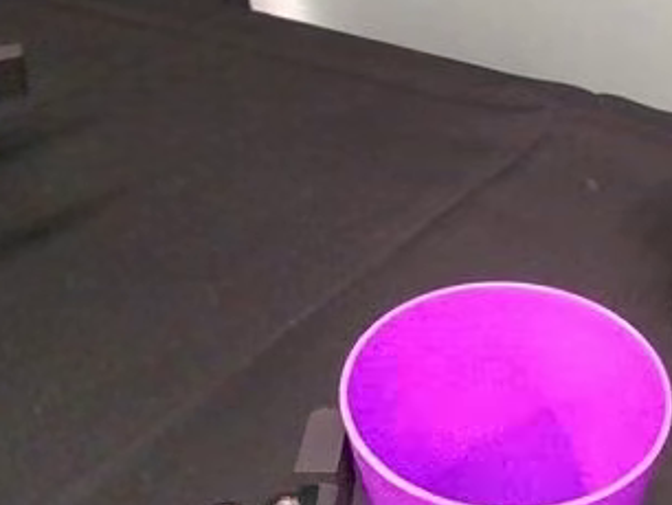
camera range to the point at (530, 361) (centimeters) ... 16.5
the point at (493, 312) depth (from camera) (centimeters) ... 16.3
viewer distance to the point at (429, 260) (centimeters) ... 35.2
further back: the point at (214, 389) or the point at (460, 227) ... point at (460, 227)
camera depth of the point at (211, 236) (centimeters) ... 38.8
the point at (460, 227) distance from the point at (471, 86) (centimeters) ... 13.6
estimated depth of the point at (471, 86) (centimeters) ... 47.4
